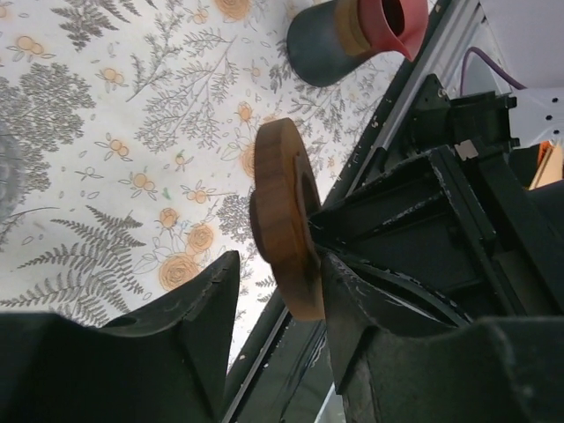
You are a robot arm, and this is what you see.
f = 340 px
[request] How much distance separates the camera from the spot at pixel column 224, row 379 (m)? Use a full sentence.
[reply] Relative to the camera, the spot at pixel column 224, row 379 sits at a depth of 0.116 meters.
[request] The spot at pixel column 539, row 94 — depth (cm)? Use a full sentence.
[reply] Looking through the camera, the spot at pixel column 539, row 94 is about 37.8 centimeters away.
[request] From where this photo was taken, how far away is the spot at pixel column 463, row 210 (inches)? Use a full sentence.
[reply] From the lens, the spot at pixel column 463, row 210 is about 5.7 inches away.
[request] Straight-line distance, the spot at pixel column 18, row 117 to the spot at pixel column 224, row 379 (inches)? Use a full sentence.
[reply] The straight-line distance between the spot at pixel column 18, row 117 and the spot at pixel column 224, row 379 is 10.7 inches.
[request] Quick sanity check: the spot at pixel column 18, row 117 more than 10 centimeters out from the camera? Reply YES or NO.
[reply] YES.
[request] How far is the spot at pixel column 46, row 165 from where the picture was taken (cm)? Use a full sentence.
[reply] The distance from the camera to the spot at pixel column 46, row 165 is 27.6 centimeters.
